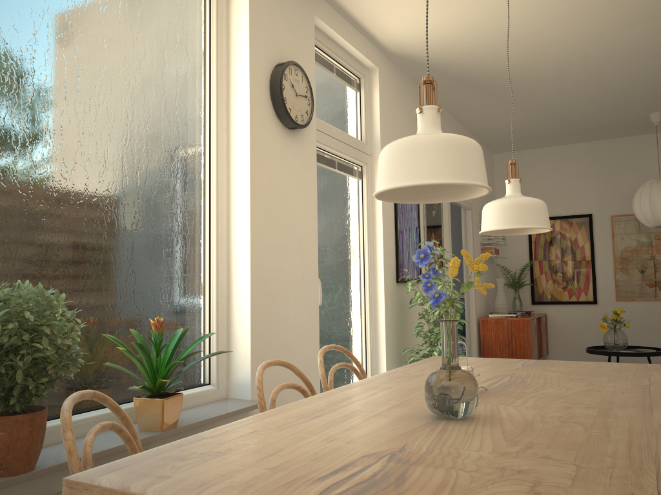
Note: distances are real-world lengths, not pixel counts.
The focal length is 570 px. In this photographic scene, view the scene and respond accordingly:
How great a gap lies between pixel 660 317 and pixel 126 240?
6554mm

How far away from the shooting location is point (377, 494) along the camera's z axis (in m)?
0.78

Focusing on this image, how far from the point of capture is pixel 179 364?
216cm

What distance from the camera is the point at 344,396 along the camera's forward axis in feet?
4.98

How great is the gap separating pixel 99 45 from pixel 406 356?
322cm

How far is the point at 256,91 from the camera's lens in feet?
9.61

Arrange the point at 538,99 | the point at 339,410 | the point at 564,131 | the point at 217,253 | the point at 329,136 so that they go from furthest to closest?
the point at 564,131, the point at 538,99, the point at 329,136, the point at 217,253, the point at 339,410

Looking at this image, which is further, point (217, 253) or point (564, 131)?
point (564, 131)

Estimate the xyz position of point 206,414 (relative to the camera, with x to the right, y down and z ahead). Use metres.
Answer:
(-0.52, 0.73, 2.42)

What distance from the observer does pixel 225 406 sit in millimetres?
2593

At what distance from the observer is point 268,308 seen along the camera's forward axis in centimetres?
292

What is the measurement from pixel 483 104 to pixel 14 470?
5.20 metres

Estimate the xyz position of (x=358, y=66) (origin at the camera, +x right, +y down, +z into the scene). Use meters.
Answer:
(0.21, -1.32, 4.26)

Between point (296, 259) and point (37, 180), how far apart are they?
1469mm

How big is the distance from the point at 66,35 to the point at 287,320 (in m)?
1.69

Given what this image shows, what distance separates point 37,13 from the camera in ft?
6.73

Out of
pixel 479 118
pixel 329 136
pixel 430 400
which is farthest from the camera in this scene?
pixel 479 118

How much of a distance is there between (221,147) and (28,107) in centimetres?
101

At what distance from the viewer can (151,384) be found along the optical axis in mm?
2170

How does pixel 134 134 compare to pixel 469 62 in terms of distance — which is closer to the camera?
pixel 134 134

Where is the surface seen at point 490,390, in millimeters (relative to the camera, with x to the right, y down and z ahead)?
(440, 406, 1578)

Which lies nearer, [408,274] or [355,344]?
[355,344]

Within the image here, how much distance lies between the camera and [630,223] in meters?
6.99
